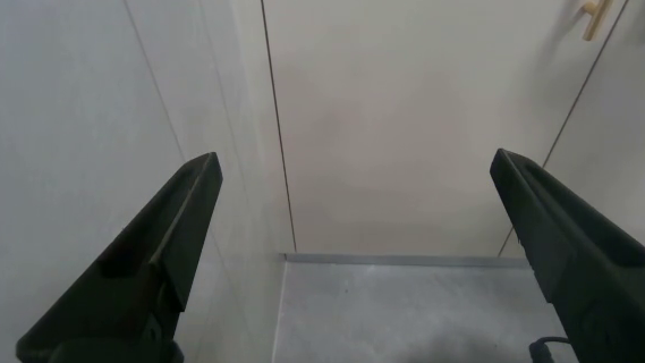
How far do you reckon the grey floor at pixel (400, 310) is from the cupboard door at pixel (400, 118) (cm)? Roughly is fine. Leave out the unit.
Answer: 44
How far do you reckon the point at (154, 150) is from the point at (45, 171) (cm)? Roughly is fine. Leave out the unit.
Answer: 9
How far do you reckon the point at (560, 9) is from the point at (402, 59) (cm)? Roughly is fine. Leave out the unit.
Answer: 18
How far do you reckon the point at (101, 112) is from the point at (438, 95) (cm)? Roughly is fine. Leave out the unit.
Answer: 39
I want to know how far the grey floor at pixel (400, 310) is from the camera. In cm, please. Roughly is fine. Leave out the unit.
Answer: 76
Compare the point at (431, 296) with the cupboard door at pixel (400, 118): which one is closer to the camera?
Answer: cupboard door at pixel (400, 118)
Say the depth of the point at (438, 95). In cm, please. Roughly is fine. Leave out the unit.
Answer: 47
